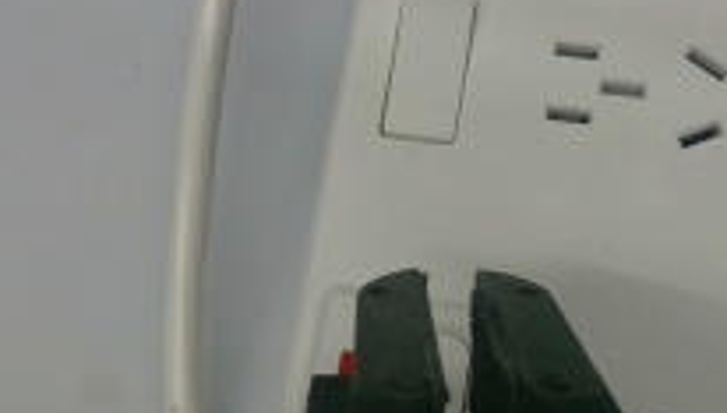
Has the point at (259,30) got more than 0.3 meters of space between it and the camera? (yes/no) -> no
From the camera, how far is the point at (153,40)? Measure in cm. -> 18.1 centimeters
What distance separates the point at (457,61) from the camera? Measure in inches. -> 5.7 inches
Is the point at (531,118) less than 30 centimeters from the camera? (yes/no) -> yes
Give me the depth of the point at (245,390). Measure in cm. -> 15.3 centimeters
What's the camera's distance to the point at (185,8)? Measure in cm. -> 18.3 centimeters
